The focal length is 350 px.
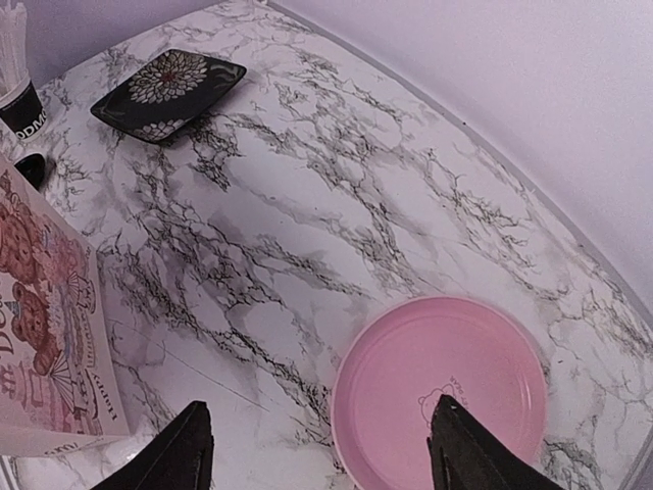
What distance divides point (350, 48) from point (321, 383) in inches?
21.65

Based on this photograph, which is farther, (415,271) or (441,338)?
(415,271)

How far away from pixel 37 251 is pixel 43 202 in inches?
2.42

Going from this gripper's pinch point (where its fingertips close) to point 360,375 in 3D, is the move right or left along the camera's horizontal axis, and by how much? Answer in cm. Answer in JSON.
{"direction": "right", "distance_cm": 3.5}

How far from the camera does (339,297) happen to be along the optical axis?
0.33 meters

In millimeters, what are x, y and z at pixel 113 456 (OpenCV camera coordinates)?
(-187, 195, 242)

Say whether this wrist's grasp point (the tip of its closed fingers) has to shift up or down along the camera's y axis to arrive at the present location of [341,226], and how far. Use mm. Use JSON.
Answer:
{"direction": "up", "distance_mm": 69}

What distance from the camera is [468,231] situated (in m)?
0.37

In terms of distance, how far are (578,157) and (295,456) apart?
18.06 inches

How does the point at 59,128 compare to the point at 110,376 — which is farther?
the point at 59,128

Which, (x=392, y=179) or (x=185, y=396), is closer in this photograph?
(x=185, y=396)

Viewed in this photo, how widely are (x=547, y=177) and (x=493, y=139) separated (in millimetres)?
96

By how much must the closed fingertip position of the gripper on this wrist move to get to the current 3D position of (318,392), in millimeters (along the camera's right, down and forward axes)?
(-1, 77, 192)

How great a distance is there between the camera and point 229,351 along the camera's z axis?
0.30 m

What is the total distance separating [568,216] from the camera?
1.273ft

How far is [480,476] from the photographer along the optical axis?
0.06 metres

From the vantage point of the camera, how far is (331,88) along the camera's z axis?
494 mm

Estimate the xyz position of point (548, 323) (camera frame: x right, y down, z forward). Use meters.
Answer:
(0.247, 0.086, 0.316)

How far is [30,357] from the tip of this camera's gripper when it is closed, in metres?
0.20

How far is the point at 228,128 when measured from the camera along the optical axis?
0.45 metres

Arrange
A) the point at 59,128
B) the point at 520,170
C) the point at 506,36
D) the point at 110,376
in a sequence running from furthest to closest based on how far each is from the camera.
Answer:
the point at 59,128 → the point at 520,170 → the point at 506,36 → the point at 110,376

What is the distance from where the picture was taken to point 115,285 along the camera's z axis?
32.9cm

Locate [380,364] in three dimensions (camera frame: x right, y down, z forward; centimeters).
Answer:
(5.4, 10.7, 29.2)

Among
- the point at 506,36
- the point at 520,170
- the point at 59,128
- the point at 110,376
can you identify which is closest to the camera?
the point at 110,376

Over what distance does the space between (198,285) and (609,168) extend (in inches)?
19.23

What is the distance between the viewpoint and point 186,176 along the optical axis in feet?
1.33

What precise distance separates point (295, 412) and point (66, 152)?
486mm
